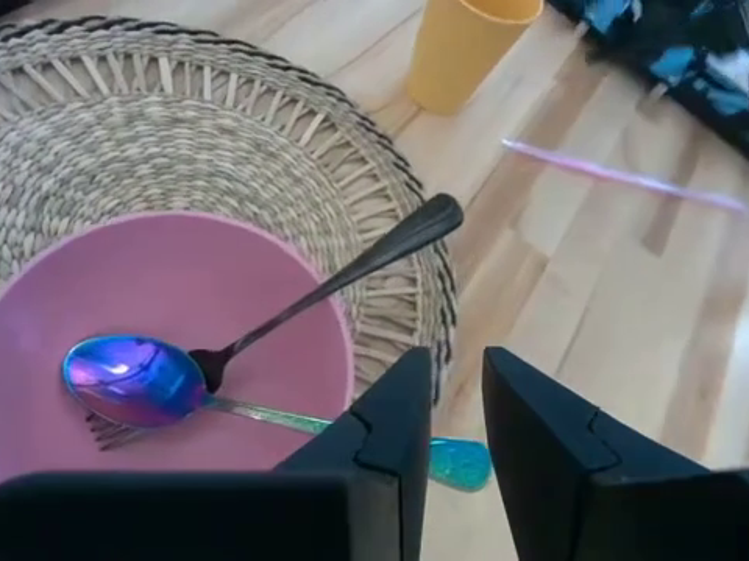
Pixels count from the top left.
**Distance, please: fingertips to the bowl at 52,326. Measure in millimetres. No need to be exact.**
210 millimetres

**Say whether the iridescent spoon at 138,379 is left of the gripper.**
yes

**Seen from my wrist camera, is the iridescent spoon at 138,379 above or below my line, and how far? Measure in millimetres. No need to be exact.**
67 millimetres down

